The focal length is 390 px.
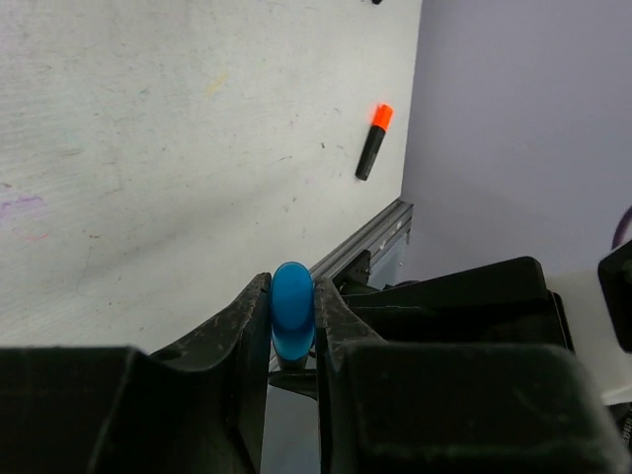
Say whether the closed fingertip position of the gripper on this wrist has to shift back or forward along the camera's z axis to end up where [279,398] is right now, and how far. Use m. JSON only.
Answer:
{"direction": "back", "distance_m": 0.035}

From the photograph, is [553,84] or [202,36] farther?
[553,84]

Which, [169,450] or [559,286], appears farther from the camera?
[559,286]

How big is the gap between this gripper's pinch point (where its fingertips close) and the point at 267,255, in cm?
26.2

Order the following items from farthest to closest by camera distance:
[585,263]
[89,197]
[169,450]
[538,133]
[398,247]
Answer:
[398,247] > [585,263] > [538,133] > [89,197] > [169,450]

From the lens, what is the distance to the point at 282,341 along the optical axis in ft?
0.400

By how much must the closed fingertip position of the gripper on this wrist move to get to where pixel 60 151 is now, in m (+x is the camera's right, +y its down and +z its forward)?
(-0.132, -0.066, 0.063)

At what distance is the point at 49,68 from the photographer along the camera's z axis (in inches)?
7.77

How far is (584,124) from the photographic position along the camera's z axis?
22.07 inches

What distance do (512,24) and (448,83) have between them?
115 mm

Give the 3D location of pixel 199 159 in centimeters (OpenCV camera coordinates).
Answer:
(-8.3, -6.2, 29.7)

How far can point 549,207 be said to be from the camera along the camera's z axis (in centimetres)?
63.4

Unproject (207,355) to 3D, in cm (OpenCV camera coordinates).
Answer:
(-1.9, 2.2, 7.5)

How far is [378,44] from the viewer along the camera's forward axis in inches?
19.29

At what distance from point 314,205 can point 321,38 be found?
180 millimetres

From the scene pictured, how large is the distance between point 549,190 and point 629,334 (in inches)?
21.49

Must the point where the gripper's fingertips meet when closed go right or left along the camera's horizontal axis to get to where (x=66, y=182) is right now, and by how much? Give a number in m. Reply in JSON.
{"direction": "left", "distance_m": 0.133}

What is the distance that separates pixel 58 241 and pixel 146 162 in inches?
2.90

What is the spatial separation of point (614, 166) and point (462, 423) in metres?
0.698

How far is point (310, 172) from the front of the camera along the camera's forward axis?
0.436 metres

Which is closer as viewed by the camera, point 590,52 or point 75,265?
point 75,265

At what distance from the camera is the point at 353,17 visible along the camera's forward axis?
42.3 centimetres

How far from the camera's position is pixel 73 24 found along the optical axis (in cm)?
20.1

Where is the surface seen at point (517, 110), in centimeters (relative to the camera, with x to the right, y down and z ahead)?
(32.5, -20.3, 59.6)

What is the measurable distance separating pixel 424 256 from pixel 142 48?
2.240ft

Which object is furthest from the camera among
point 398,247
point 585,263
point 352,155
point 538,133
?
point 398,247

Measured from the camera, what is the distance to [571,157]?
23.09 inches
